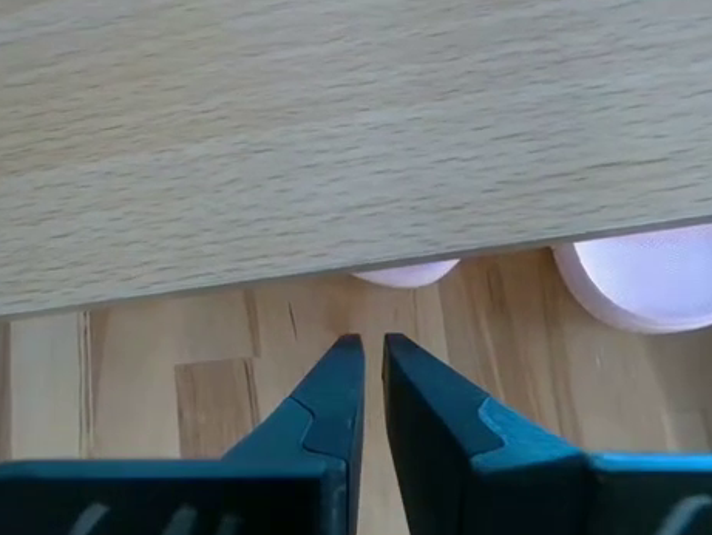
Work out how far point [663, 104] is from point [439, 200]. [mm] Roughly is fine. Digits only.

46

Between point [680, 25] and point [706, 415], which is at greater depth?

point [706, 415]

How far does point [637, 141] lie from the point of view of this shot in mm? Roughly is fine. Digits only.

97

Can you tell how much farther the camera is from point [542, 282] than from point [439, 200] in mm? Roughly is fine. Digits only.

141

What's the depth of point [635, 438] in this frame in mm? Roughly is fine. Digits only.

225

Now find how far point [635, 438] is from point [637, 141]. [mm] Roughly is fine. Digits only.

176

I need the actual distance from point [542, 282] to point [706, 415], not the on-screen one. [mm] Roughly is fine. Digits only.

89

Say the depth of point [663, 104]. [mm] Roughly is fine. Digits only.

97

